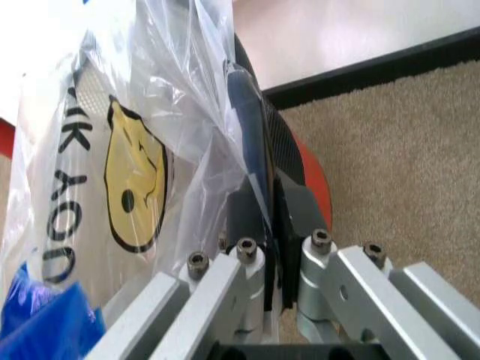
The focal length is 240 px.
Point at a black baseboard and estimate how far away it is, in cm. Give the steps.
Location: (454, 49)
Edge pixels: (371, 59), (378, 83)
Apparent size = sqrt((378 - 371)**2 + (83 - 59)**2) = 25 px
Physical size ~ 4.2 cm
Depth = focal length * physical size / apparent size = 240 * 4.2 / 25 = 40.3 cm
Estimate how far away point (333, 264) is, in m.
0.08
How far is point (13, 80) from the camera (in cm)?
57.4
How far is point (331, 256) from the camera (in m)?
0.09
